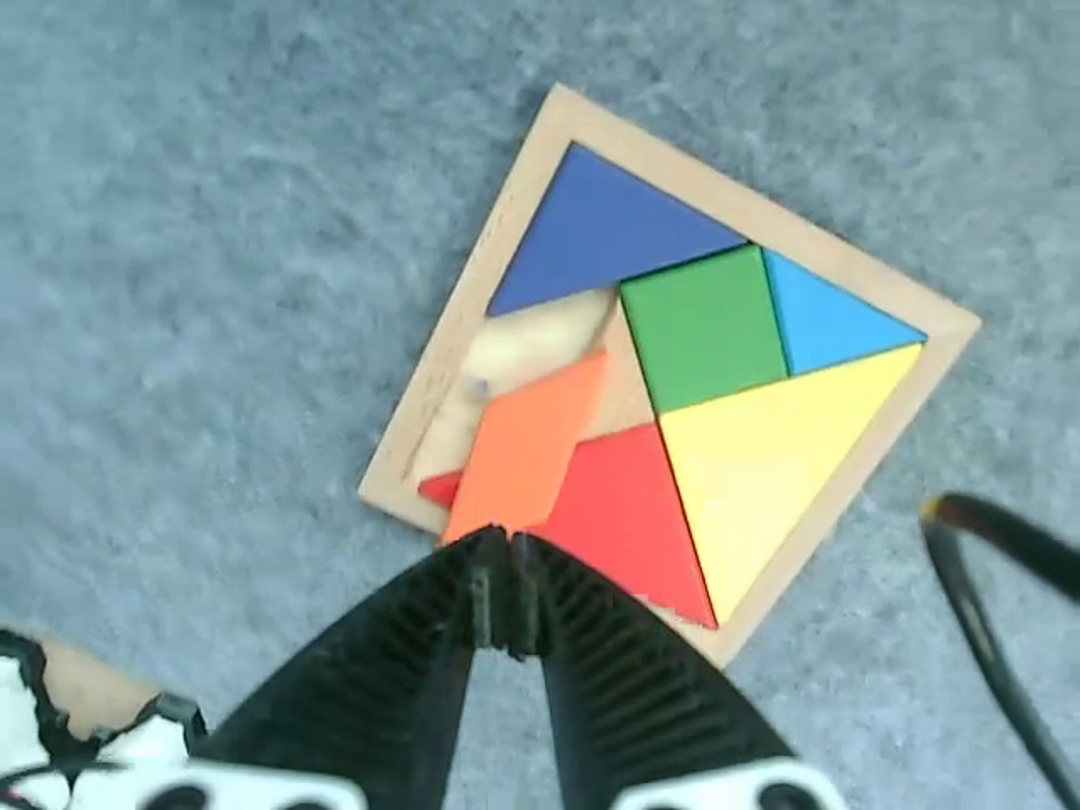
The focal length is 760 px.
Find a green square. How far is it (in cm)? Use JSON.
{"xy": [707, 326], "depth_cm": 19.1}
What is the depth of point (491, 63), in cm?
18.0
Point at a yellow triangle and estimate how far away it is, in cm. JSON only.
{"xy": [768, 464], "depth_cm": 20.4}
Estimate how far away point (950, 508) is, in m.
0.216
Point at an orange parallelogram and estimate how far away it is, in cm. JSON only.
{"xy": [527, 442], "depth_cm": 20.4}
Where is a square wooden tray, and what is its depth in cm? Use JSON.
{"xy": [431, 404], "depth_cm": 20.2}
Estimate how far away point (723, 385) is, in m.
0.197
